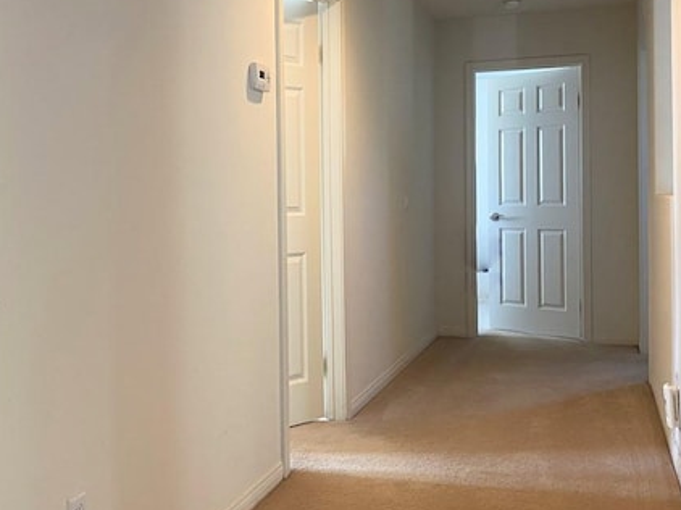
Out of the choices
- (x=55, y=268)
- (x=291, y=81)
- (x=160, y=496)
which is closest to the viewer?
(x=55, y=268)

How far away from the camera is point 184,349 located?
7.52ft

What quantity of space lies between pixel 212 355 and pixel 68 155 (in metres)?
0.91

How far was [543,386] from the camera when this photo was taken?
4476 mm

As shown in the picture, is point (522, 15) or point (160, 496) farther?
point (522, 15)

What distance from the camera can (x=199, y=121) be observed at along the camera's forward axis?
7.74 ft

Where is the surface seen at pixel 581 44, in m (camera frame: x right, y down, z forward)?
(1.68, -1.47, 5.67)

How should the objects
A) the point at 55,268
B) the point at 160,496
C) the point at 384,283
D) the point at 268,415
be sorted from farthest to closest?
1. the point at 384,283
2. the point at 268,415
3. the point at 160,496
4. the point at 55,268

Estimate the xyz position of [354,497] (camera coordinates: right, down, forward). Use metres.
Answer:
(0.04, 0.83, 2.85)

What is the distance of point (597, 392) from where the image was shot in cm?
431

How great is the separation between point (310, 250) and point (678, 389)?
5.29 ft

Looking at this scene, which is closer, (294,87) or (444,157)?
(294,87)

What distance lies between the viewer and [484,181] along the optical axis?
6.67 m

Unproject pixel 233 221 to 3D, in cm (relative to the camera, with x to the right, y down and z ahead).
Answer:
(-35, -11, 261)

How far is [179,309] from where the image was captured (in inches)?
89.0

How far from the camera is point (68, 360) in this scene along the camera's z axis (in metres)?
1.78

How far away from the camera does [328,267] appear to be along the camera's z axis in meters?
3.73

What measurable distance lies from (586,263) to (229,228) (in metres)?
3.86

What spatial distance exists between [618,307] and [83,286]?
468 cm

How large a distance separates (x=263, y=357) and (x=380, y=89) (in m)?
2.07

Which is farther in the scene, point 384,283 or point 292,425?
point 384,283

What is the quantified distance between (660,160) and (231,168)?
218cm

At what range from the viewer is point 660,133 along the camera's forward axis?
151 inches
